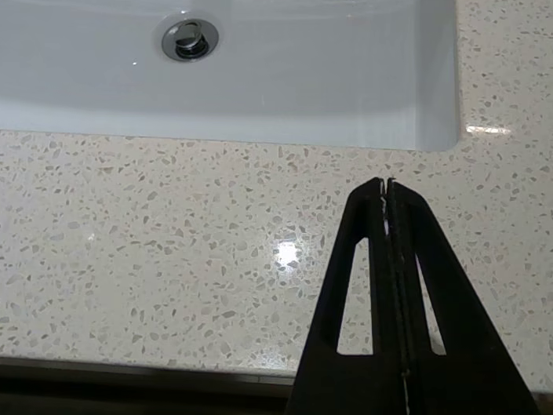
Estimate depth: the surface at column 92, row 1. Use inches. The depth is 21.6 in.
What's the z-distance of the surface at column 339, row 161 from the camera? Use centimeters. I'd say 24.9 cm.
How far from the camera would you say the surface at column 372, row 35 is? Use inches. Around 18.0 in.
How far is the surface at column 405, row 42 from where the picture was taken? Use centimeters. Its depth is about 44.1 cm.
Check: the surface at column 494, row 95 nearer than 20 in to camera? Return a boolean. True
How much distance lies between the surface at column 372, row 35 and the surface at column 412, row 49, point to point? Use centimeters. Approximately 4.6 cm.
